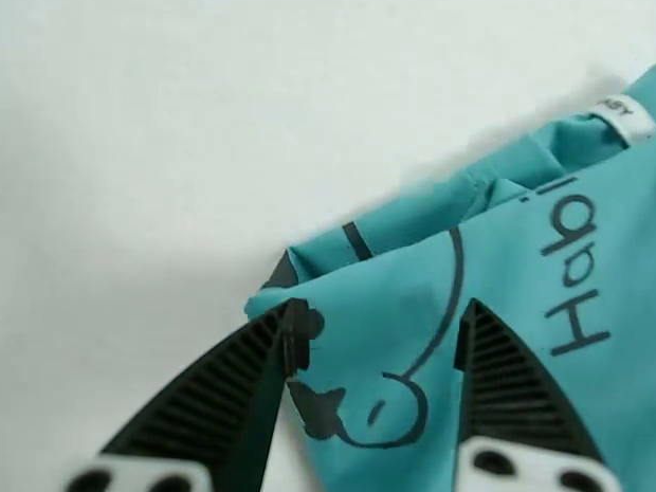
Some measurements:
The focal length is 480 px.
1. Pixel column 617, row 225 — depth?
15.3 centimeters from the camera.
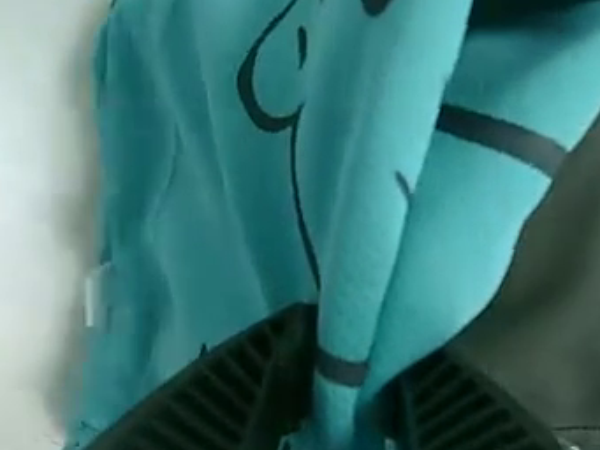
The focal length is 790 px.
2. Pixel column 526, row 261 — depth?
20.2 centimeters from the camera.
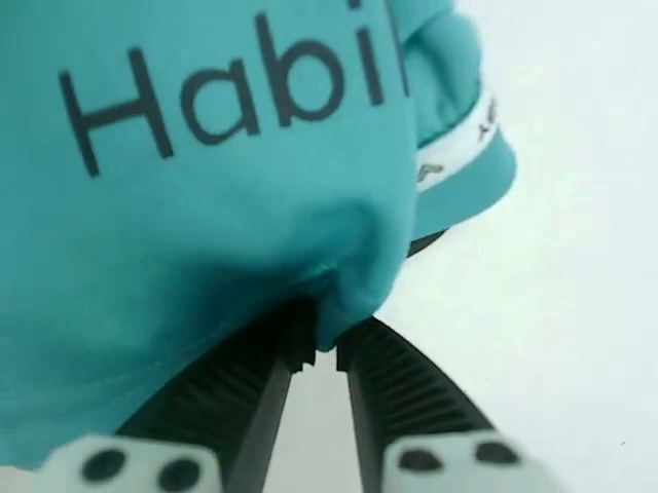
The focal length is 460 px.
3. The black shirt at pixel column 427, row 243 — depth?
13.7 centimeters from the camera.
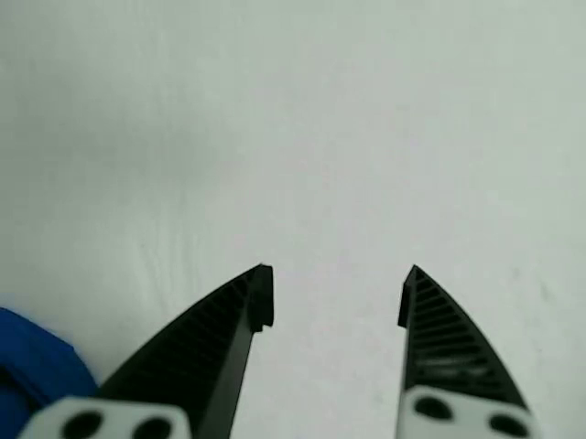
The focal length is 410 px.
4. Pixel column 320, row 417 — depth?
24.4 centimeters from the camera.
